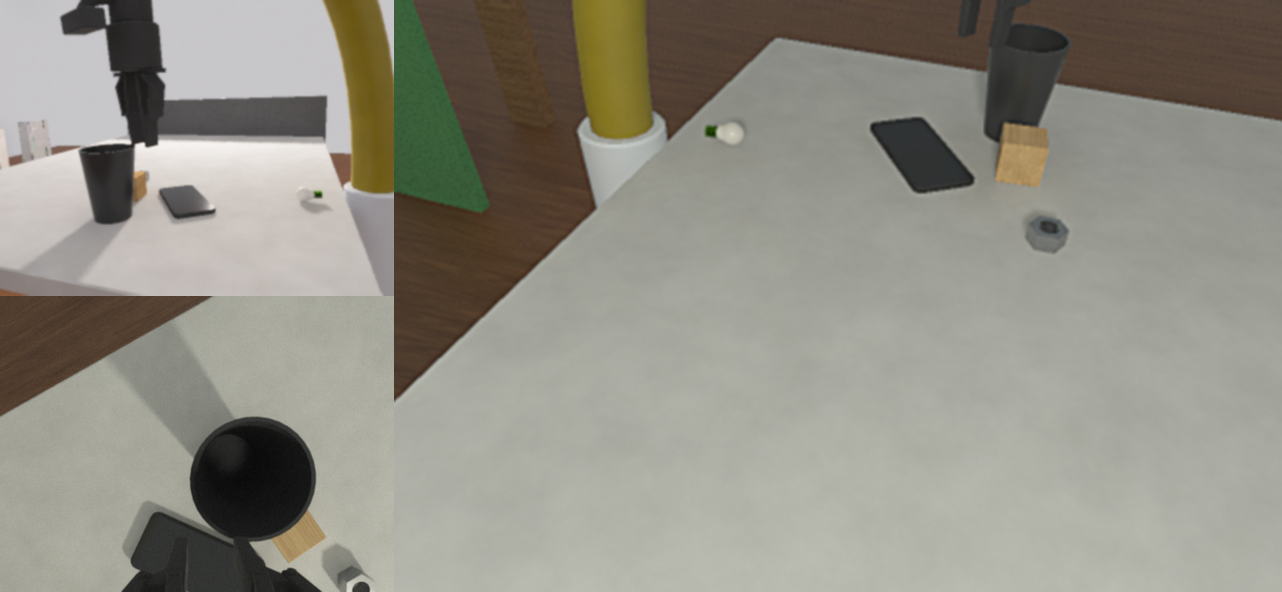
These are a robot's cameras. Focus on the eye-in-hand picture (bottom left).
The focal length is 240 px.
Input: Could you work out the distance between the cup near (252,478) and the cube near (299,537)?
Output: 7.0 cm.
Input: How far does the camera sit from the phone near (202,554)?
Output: 26.8 cm.
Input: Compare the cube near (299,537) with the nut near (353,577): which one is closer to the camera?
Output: The cube.
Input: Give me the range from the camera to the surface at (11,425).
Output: 26.1 cm.
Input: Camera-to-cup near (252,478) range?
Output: 24.6 cm.
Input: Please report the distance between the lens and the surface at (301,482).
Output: 17.0 cm.
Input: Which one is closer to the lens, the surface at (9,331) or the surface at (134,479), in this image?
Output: The surface at (134,479).
